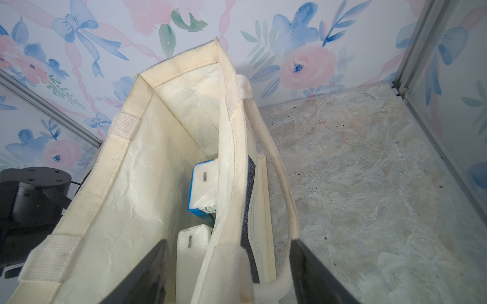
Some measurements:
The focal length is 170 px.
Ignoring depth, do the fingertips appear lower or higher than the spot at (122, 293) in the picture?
higher
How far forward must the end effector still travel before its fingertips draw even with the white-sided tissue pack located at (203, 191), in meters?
0.184 meters
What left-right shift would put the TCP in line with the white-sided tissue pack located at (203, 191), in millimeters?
left 55 millimeters
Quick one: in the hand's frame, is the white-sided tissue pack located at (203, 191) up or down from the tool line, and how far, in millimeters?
down 110 millimeters
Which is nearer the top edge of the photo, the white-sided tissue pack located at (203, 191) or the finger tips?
the white-sided tissue pack located at (203, 191)
